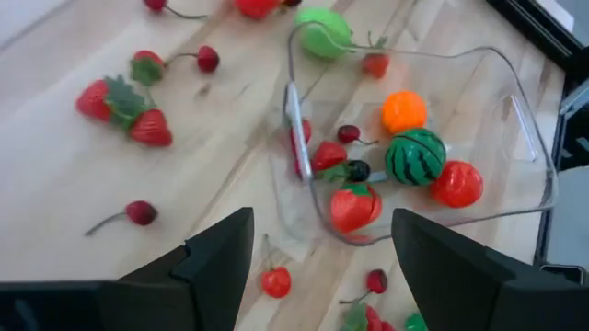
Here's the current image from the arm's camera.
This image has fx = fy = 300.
If I'm looking through this camera, how far away is the cherry at pixel (140,211)?
=> Roughly 22.9 cm.
The green striped melon ball at pixel (416,153) less wide than 10 cm?
=> yes
